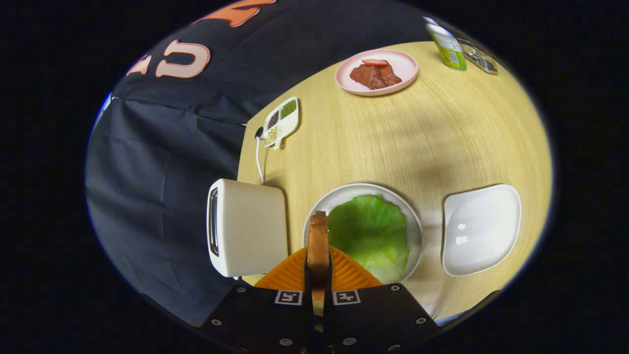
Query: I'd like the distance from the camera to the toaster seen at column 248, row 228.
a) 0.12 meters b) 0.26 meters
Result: b
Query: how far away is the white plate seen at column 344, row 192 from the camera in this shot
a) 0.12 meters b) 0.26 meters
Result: b
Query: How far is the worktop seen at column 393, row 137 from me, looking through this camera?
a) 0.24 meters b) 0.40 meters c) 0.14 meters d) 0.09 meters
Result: a
